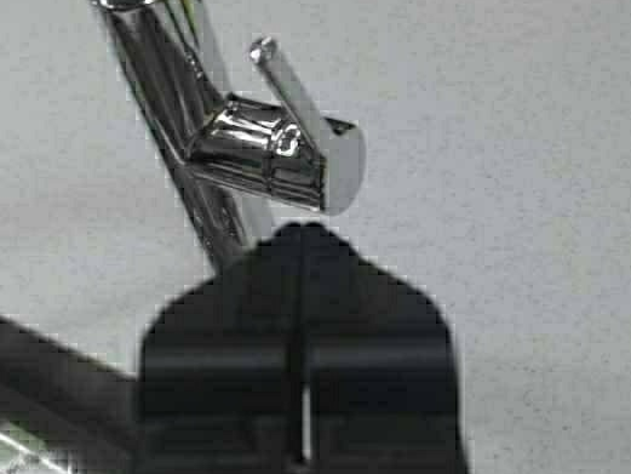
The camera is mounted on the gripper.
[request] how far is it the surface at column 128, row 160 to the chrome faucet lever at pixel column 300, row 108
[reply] 377 mm
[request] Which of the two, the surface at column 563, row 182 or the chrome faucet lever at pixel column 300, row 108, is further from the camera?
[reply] the surface at column 563, row 182
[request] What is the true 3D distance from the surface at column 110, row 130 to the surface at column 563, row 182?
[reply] 358 mm
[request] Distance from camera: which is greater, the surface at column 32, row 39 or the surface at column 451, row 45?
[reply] the surface at column 32, row 39
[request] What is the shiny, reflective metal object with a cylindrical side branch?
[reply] A chrome faucet
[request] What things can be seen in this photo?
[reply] A faucet, a speckled pale surface, black gripper jaws, part of a sink
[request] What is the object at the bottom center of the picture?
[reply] It is a black two-fingered gripper with its jaws nearly closed.
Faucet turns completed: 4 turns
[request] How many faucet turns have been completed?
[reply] 4 turns
